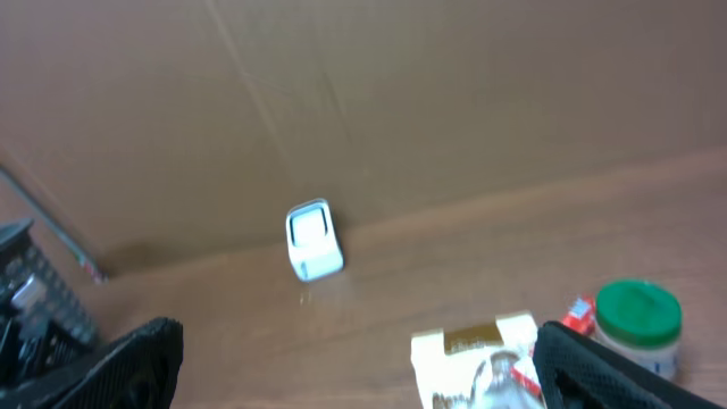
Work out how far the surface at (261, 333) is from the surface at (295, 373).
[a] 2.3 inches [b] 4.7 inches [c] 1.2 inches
b
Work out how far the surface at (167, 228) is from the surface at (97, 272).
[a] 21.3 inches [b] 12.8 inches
b
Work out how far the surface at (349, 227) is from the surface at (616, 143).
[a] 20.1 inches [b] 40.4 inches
a
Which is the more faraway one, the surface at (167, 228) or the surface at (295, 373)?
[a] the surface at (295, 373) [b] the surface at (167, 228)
b
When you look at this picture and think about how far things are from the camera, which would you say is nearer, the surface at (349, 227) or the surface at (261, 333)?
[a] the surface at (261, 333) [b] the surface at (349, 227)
a
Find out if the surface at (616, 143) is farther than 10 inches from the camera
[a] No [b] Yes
b
